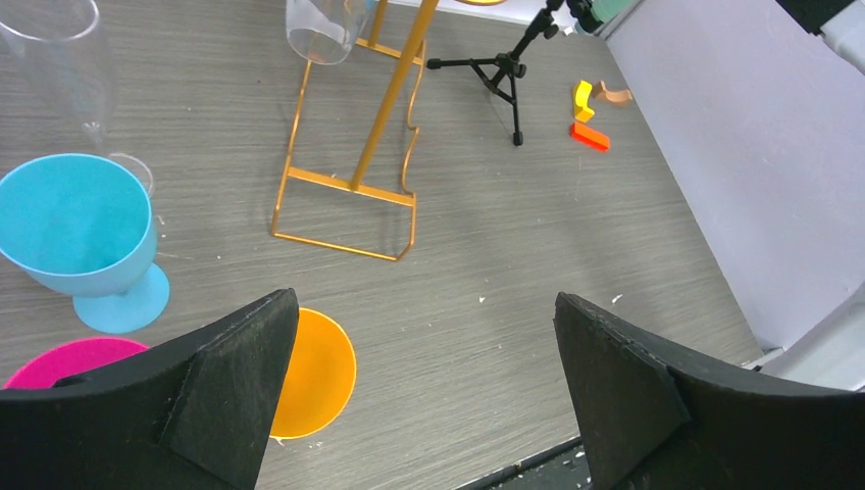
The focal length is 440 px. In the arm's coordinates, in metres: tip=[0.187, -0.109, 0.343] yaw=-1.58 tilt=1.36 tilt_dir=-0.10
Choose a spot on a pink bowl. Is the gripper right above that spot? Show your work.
Pink bowl: pixel (91, 352)
Where the gripper would land: (293, 410)
Error right in the image ≈ -0.136 m
Error up in the image ≈ 0.009 m
Image right, in the arm's axes = (cos(yaw), sin(yaw)) = (cos(-1.58), sin(-1.58)) = (-0.009, -1.000)
Image up, in the arm's axes = (-sin(yaw), cos(yaw)) = (1.000, -0.009)
Move = error right × image right + error up × image up = -0.136 × (-0.009, -1.000) + 0.009 × (1.000, -0.009) = (0.010, 0.136) m
Goal = tip + move = (0.187, -0.109) + (0.010, 0.136) = (0.197, 0.027) m
Length of the move = √(0.010² + 0.136²) = 0.136 m
Lined up (within 0.02 m)? 0.136 ≥ 0.02, so no
